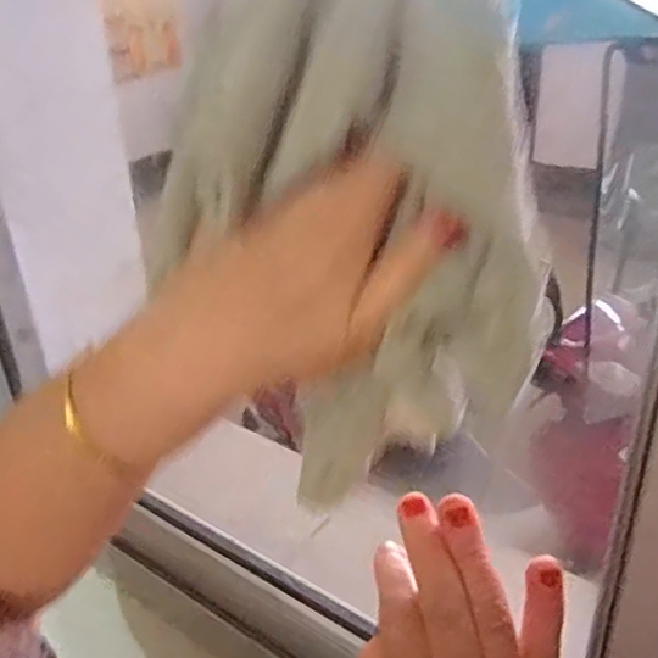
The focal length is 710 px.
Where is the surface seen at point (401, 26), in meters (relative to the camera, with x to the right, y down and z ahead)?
(0.021, -0.088, 0.209)

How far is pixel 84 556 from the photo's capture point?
0.334 m

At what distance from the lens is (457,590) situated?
28.7 centimetres

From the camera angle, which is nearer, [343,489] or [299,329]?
[299,329]

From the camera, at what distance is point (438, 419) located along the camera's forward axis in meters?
0.268

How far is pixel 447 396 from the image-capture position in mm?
259

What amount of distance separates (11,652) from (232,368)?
0.167m

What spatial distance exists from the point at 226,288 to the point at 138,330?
0.167 ft

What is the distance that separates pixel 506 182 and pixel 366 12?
0.065 m

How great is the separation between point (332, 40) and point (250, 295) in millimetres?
88

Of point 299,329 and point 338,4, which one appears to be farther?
point 299,329

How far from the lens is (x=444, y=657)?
0.929 feet

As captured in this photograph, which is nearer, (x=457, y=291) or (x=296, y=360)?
(x=457, y=291)

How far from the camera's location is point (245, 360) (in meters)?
0.261

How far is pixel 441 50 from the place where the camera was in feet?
0.686

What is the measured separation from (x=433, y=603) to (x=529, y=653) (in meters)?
0.044

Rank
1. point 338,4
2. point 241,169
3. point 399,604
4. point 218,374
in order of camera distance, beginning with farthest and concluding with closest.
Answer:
point 399,604, point 218,374, point 241,169, point 338,4

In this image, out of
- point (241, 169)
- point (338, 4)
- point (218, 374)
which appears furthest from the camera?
point (218, 374)

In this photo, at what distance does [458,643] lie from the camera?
11.17 inches

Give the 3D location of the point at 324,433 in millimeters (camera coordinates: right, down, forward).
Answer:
(-2, 40, 271)

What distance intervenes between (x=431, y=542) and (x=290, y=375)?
99 mm

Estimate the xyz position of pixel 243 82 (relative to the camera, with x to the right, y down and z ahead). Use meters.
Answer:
(-0.028, -0.081, 0.233)

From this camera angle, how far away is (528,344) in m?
0.227
